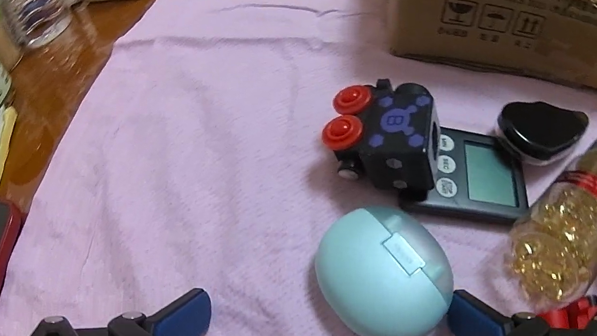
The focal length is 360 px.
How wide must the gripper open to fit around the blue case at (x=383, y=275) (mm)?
I'd estimate 48 mm.
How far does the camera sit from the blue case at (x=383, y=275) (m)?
It's about 0.128 m away.
